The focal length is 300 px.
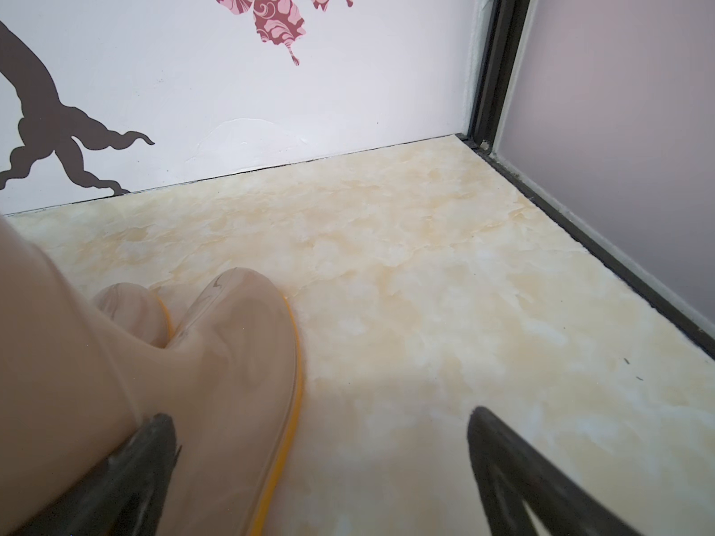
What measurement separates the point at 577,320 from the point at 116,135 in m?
0.57

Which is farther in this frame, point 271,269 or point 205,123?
point 205,123

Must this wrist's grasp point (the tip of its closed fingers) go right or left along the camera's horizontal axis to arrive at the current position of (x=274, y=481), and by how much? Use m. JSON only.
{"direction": "left", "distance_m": 0.034}

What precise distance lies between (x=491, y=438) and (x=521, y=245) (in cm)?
22.9

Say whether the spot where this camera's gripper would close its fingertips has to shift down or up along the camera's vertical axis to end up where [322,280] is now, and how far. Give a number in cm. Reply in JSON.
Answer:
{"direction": "up", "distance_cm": 3.8}

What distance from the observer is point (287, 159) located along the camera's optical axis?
0.46 meters

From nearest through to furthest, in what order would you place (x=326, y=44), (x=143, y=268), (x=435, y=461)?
(x=435, y=461)
(x=143, y=268)
(x=326, y=44)

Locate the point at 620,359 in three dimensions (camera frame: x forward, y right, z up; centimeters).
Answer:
(21.4, 16.3, -5.3)

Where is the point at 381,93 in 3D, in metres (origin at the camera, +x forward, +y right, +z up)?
(0.446, 0.033, 0.242)

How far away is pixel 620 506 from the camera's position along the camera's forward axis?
0.534ft

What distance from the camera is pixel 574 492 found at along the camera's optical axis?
0.231 feet

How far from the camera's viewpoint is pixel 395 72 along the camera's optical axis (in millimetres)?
436

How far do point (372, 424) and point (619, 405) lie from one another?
0.14 m

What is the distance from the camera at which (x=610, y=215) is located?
1.118ft

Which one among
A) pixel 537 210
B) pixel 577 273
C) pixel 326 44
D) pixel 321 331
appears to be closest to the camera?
pixel 321 331

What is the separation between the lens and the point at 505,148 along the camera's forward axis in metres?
0.47

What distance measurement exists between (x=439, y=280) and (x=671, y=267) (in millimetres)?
207

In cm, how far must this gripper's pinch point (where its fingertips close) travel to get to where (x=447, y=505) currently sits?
10.5

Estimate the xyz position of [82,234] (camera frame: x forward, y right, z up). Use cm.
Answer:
(32.9, -33.9, 3.8)

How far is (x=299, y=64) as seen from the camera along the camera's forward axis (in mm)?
400

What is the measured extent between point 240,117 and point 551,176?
0.42m

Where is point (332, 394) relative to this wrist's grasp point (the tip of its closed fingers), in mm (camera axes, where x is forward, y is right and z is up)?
(101, -6, -29)

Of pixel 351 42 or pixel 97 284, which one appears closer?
pixel 97 284

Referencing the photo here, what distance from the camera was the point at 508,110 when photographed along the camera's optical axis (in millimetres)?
454

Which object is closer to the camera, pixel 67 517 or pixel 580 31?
pixel 67 517

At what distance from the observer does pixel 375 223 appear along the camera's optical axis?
32.2 centimetres

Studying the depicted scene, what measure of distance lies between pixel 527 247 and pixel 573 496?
0.817ft
